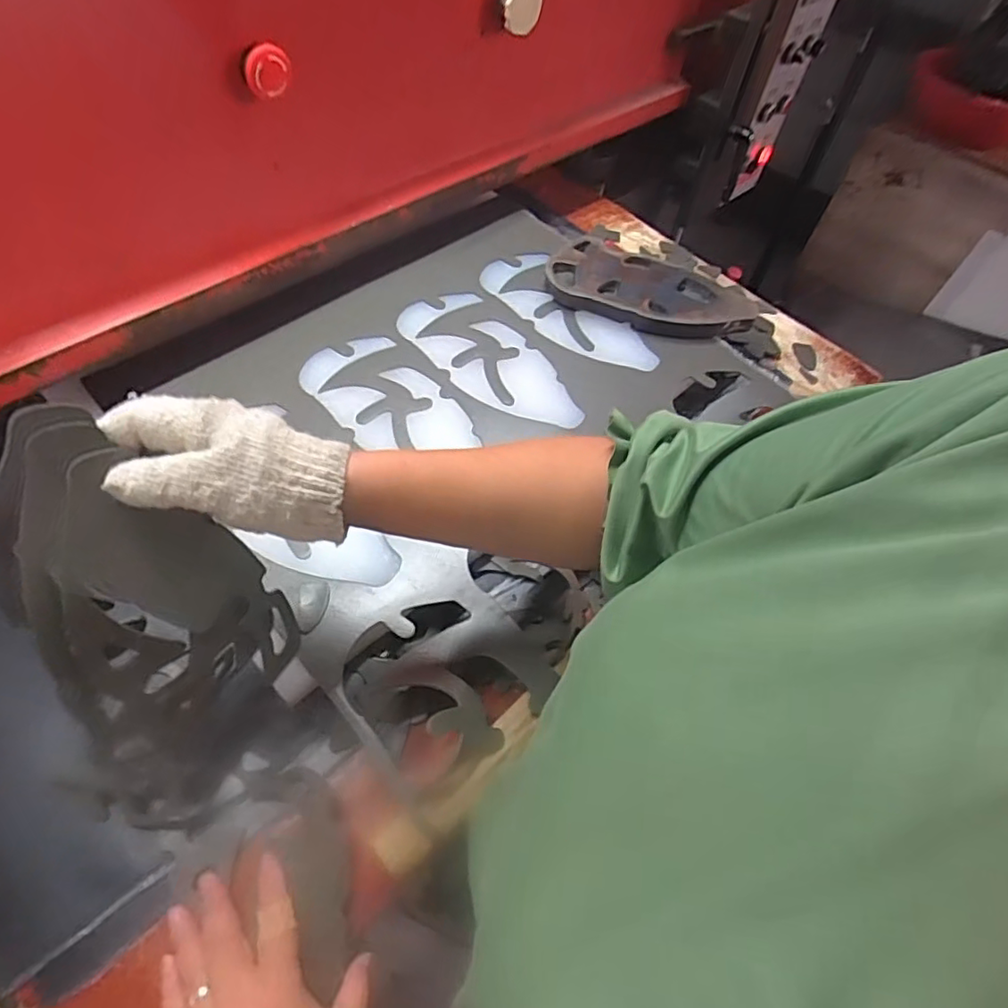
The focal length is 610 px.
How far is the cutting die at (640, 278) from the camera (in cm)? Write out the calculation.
Endpoints: (550, 256), (755, 321)
Real size ≈ 25.3 cm
Size in pixels = sqrt((755 - 550)^2 + (321 - 256)^2) = 215 px
Distance = focal length * real size / size in pixels = 610 * 25.3 / 215 = 71.8 cm
